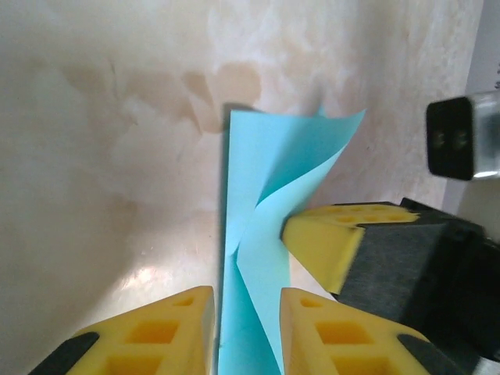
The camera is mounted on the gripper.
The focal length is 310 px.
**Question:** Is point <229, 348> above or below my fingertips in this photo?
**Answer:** In the photo, point <229, 348> is below the fingertips.

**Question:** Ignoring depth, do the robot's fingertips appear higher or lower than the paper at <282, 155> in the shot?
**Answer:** The robot's fingertips are lower in the shot.

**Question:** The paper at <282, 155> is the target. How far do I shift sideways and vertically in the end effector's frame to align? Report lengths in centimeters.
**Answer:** The gripper should go 1.6 centimeters to the right and 2.2 centimeters up.

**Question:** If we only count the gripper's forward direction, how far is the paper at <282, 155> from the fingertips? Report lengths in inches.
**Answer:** Around 2.7 inches to go.

